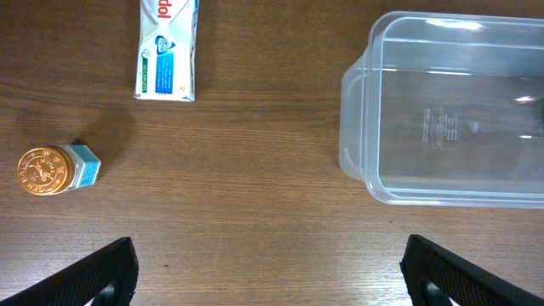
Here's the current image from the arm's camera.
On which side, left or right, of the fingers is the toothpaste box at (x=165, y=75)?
left
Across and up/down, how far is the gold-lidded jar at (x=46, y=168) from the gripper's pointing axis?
left 177 millimeters and down 32 millimeters
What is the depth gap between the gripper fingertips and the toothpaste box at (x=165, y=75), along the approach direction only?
175 millimeters
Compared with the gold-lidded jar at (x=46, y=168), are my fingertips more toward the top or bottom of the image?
bottom
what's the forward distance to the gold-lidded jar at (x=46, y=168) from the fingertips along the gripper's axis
116 millimeters
